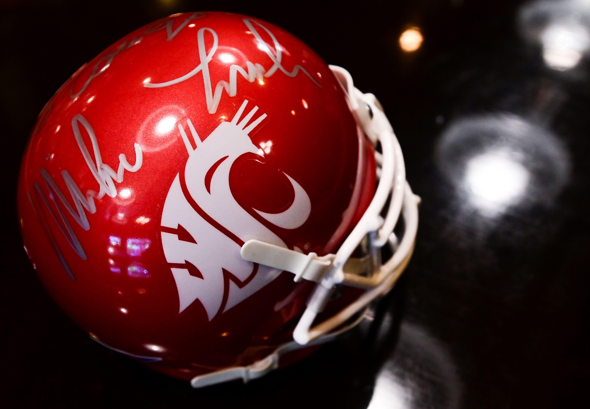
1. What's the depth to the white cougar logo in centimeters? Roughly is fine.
Maybe 29 cm.
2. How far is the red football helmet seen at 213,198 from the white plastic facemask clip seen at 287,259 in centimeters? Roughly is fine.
4 cm
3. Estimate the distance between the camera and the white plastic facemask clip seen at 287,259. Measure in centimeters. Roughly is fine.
Looks like 29 cm.
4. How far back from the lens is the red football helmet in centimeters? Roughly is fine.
Approximately 28 cm.
